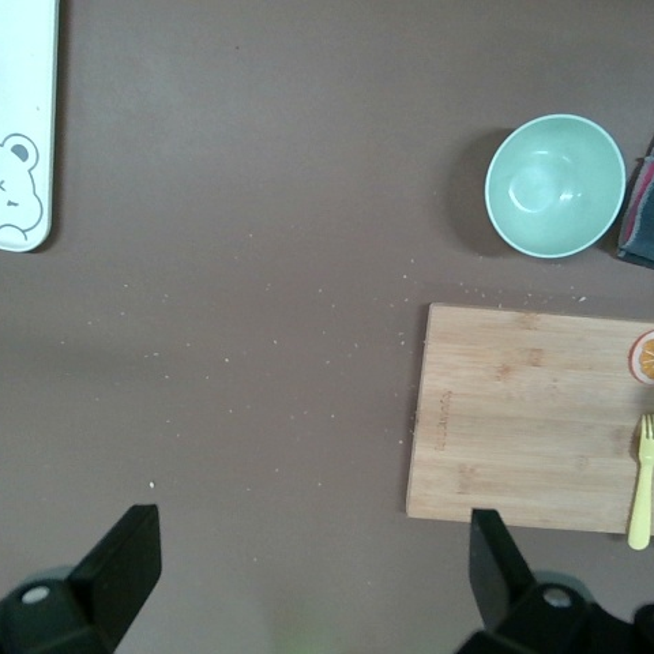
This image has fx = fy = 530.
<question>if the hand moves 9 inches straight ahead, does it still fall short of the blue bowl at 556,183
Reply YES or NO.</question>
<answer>YES</answer>
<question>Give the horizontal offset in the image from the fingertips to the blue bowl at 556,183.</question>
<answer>Right: 20.0 centimeters</answer>
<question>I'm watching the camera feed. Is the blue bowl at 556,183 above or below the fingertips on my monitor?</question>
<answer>Above</answer>
